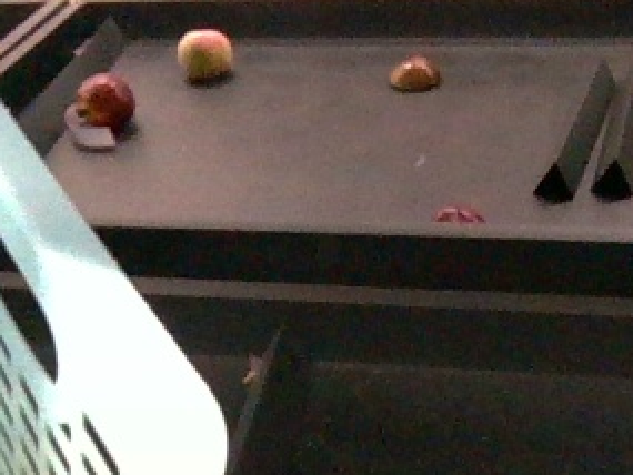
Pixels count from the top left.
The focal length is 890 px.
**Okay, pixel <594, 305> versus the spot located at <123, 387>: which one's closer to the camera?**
The spot located at <123, 387>

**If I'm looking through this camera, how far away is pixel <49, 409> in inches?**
About 10.8 inches

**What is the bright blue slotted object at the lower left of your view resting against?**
It's mostly white or pale mint, not bright blue.

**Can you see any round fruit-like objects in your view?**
Yes, there are some round, reddish objects that look like fruit.

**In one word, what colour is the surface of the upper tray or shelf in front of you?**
Grey

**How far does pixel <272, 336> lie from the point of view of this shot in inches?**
About 31.7 inches

